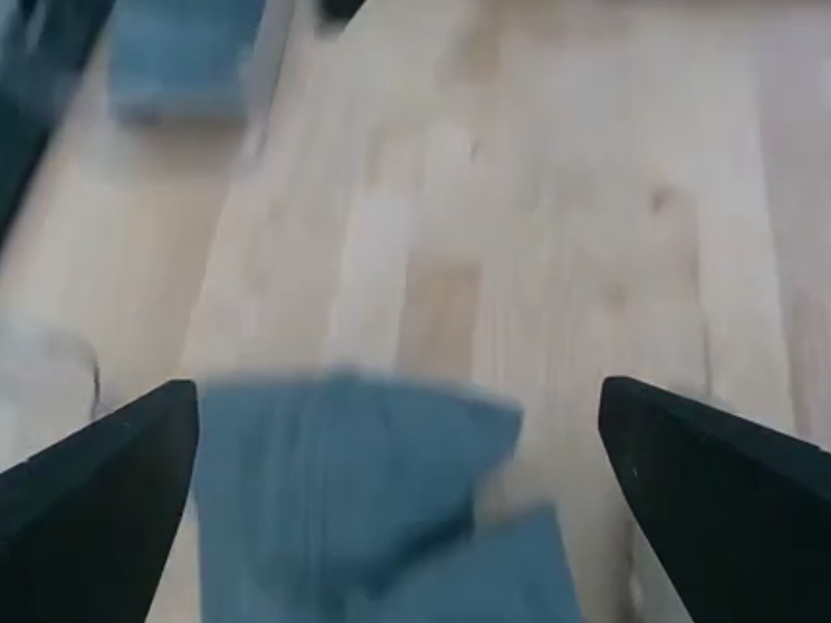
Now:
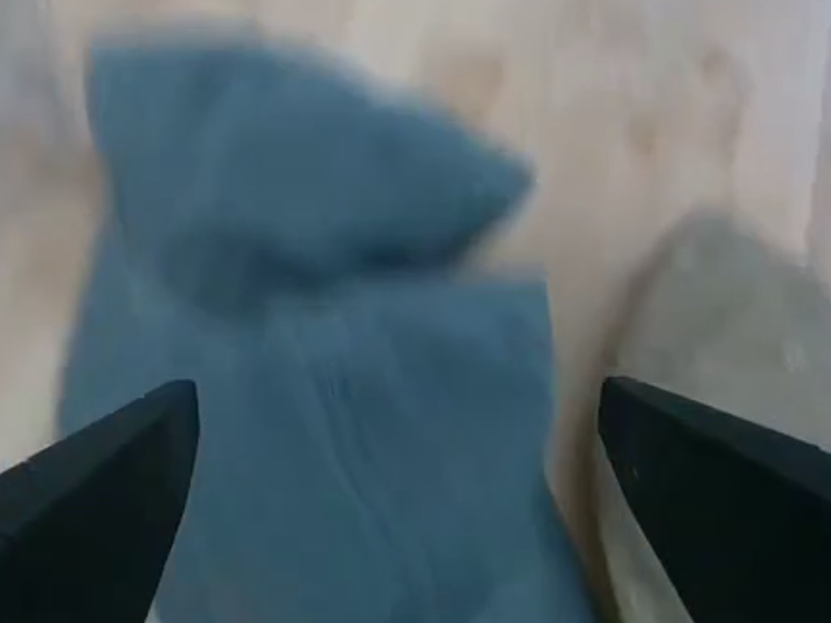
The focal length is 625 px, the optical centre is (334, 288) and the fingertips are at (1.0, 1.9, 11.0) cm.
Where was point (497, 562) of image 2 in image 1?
out of view
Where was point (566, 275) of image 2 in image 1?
[571, 489]
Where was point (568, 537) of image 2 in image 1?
out of view
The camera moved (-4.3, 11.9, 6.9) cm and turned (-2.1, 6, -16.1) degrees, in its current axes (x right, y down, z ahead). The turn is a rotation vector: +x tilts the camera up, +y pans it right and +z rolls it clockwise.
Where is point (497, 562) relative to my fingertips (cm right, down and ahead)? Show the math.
Same point in image 1: out of view, so can't triangulate
Estimated depth ~ 24.6 cm
Right of the camera = (x - centre x) * depth / focal length = (497 - 334) * 24.6 / 625 = 6.4 cm
Down from the camera = (y - centre y) * depth / focal length = (562 - 288) * 24.6 / 625 = 10.8 cm
Offset = (right, down, depth) - fingertips = (6.4, 10.8, 24.6) - (1.0, 1.9, 11.0) = (5.4, 8.9, 13.6) cm
If I closed now, would that point be between the fingertips? no
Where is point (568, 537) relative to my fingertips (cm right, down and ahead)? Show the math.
Same point in image 1: out of view, so can't triangulate
Estimated depth ~ 25.4 cm
Right of the camera = (x - centre x) * depth / focal length = (568 - 334) * 25.4 / 625 = 9.5 cm
Down from the camera = (y - centre y) * depth / focal length = (537 - 288) * 25.4 / 625 = 10.1 cm
Offset = (right, down, depth) - fingertips = (9.5, 10.1, 25.4) - (1.0, 1.9, 11.0) = (8.5, 8.2, 14.4) cm
If I closed now, would that point be between the fingertips? no
